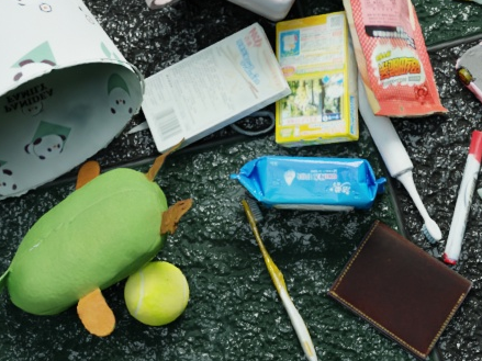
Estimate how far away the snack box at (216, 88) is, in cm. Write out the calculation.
Edge pixels: (146, 122), (276, 58)
True size parallel to the image plane ≈ 15.7 cm
Size in pixels = √((276 - 146)² + (122 - 58)²) = 145 px
Focal length ≈ 1010 px
Depth = focal length × true size / size in pixels = 1010 × 15.7 / 145 = 109.4 cm
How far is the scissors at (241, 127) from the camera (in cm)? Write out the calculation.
Edge pixels: (125, 133), (275, 119)
True size parallel to the image plane ≈ 16.8 cm
Size in pixels = √((275 - 125)² + (133 - 119)²) = 151 px
Depth = focal length × true size / size in pixels = 1010 × 16.8 / 151 = 112.4 cm
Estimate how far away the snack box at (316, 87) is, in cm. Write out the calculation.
Edge pixels: (313, 15), (316, 144)
True size parallel to the image plane ≈ 13.9 cm
Size in pixels = √((316 - 313)² + (144 - 15)²) = 129 px
Depth = focal length × true size / size in pixels = 1010 × 13.9 / 129 = 108.8 cm
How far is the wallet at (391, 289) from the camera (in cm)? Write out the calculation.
Edge pixels: (350, 258), (448, 324)
True size parallel to the image plane ≈ 12.2 cm
Size in pixels = √((448 - 350)² + (324 - 258)²) = 118 px
Depth = focal length × true size / size in pixels = 1010 × 12.2 / 118 = 104.4 cm
